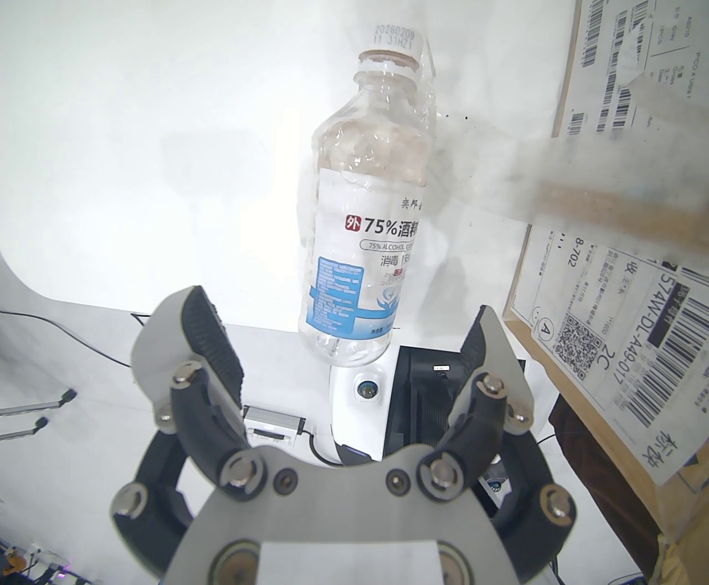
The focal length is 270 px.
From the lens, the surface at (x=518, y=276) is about 20.6 cm away.
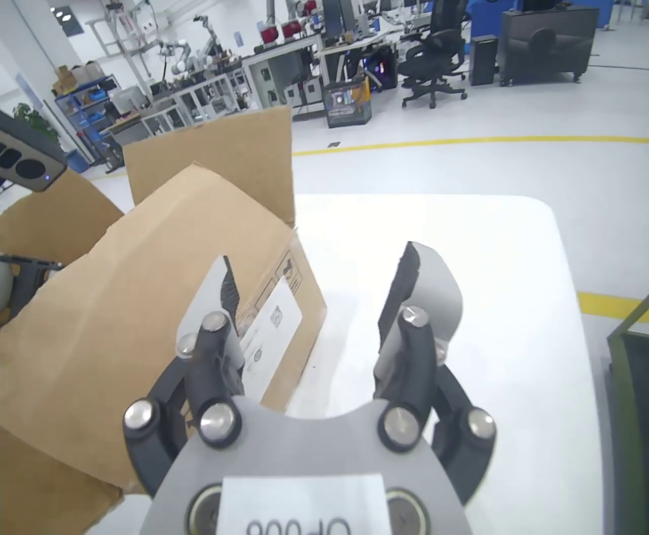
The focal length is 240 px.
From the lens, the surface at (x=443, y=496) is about 4.9 cm away.
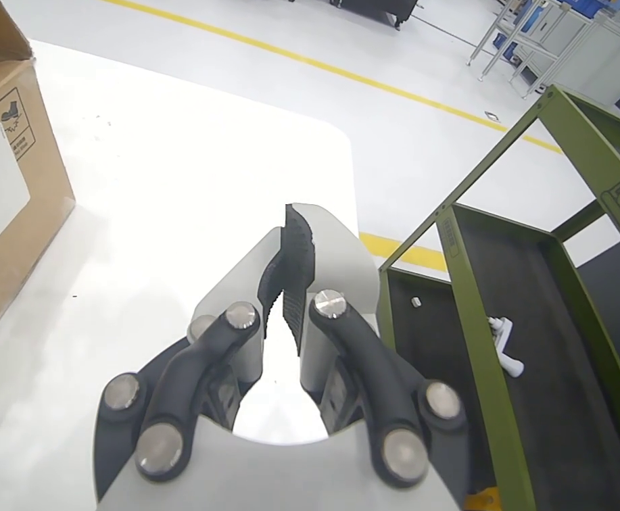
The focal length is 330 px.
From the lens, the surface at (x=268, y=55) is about 190.1 cm away.
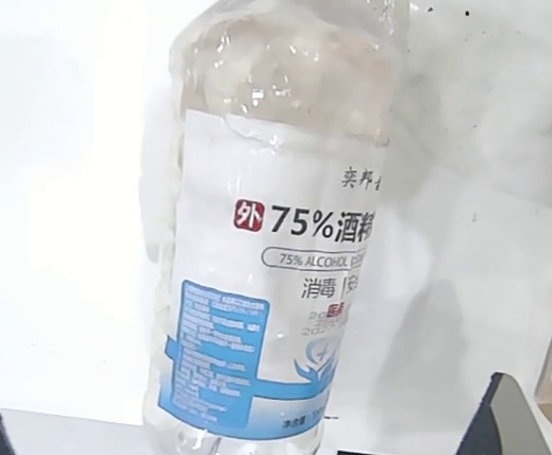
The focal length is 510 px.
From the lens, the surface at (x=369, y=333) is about 21.5 cm away.
